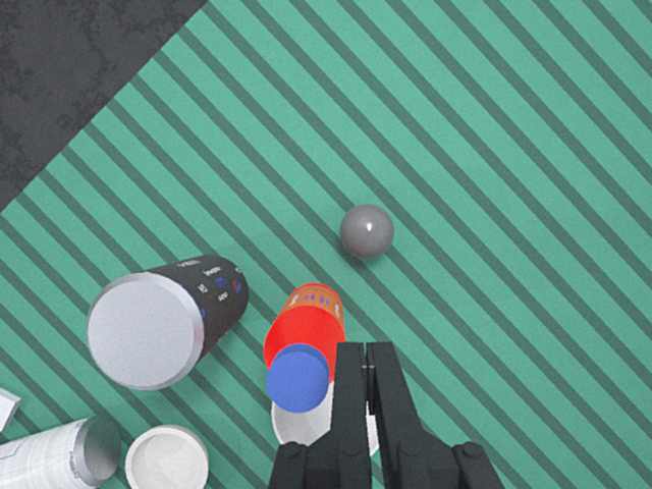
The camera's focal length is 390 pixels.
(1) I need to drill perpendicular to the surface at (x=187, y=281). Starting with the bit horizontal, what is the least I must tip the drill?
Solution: 0°
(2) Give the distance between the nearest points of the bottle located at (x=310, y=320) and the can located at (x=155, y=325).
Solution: 31 mm
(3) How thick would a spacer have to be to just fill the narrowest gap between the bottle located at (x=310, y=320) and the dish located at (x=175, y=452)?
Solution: 118 mm
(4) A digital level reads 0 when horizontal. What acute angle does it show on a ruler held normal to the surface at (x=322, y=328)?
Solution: 22°
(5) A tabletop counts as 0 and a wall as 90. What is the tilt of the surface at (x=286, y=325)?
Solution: 68°
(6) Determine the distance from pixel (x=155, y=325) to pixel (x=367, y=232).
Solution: 152 mm
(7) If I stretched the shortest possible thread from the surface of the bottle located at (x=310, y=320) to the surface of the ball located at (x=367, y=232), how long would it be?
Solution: 35 mm
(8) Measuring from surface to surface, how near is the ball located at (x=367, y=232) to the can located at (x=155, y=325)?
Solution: 86 mm
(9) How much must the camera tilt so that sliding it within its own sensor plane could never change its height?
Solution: 4°
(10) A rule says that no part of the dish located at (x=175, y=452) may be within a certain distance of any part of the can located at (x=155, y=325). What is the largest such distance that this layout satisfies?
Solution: 81 mm
